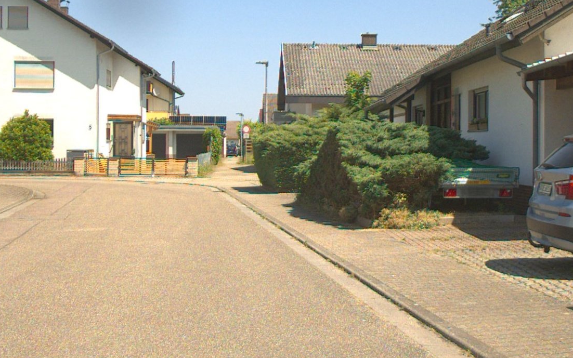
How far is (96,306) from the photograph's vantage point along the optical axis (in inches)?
316

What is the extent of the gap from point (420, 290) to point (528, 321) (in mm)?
1788

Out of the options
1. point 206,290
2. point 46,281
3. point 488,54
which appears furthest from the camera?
point 488,54

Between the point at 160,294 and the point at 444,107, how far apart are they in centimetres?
1794

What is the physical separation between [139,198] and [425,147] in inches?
380

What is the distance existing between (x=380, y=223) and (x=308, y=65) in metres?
32.1

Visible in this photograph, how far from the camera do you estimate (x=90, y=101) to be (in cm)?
4233

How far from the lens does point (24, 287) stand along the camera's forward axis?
925cm

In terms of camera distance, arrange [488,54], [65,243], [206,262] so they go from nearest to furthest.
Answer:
[206,262] < [65,243] < [488,54]

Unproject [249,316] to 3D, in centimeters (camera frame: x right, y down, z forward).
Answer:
(-34, 120, 776)

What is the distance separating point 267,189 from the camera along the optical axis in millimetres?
28812

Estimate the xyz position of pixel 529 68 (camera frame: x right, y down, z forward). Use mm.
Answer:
(4425, -1917, 15305)

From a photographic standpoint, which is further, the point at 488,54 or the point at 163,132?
the point at 163,132

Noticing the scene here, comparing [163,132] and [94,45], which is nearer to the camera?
[94,45]

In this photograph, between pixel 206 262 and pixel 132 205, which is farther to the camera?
pixel 132 205

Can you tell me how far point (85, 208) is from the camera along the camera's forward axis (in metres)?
20.4

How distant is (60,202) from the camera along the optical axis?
2279 cm

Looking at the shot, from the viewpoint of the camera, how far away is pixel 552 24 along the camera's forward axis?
603 inches

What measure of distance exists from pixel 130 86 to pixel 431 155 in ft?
106

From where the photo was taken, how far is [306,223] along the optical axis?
1701 cm

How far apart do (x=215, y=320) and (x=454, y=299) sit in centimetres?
252

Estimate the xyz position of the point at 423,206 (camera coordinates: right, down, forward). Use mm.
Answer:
(2655, 498, 16341)

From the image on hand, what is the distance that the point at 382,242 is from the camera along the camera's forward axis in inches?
535
